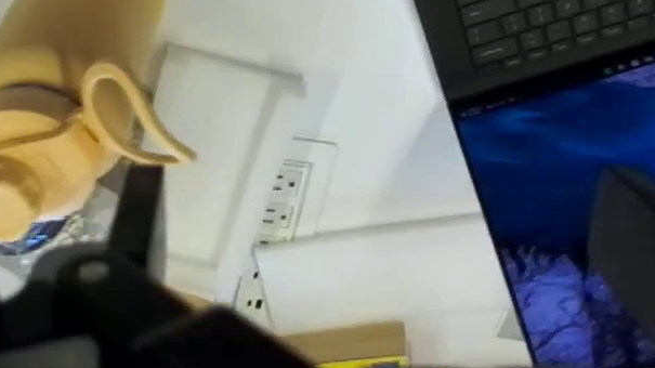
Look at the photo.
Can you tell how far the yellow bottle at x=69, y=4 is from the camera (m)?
0.420 m from the camera.
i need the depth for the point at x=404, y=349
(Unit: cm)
80.2 cm.
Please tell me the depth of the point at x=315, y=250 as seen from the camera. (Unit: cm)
Looks like 73.2 cm.
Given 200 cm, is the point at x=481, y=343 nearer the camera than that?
Yes.
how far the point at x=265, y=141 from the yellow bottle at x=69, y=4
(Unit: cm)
That's roughly 22.9 cm.
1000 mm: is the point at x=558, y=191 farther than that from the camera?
No.
